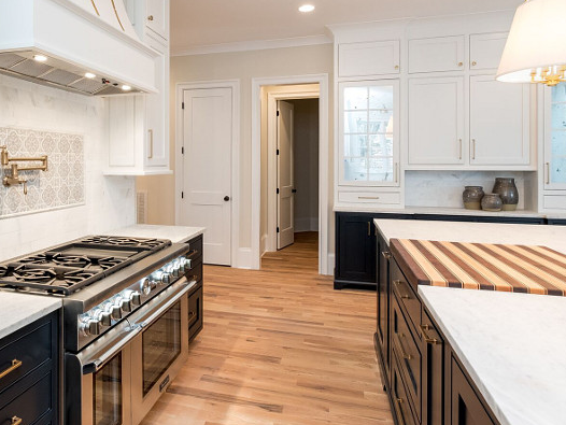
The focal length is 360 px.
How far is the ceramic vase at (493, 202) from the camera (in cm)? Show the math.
Edges: (480, 203), (502, 203)
Real size: about 21.2 cm
Apparent size = 502 - 480 = 22 px
Distance from the camera = focal length * real size / apparent size = 360 * 21.2 / 22 = 346.9 cm
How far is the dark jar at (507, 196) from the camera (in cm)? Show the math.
Edges: (505, 177), (506, 210)
Real size: about 32.9 cm
Apparent size = sqrt((506 - 505)^2 + (210 - 177)^2) = 33 px
Distance from the camera = focal length * real size / apparent size = 360 * 32.9 / 33 = 358.9 cm
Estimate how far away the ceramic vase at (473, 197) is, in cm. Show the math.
Edges: (473, 185), (473, 210)
Real size: about 24.6 cm
Apparent size = 210 - 185 = 25 px
Distance from the camera = focal length * real size / apparent size = 360 * 24.6 / 25 = 354.2 cm
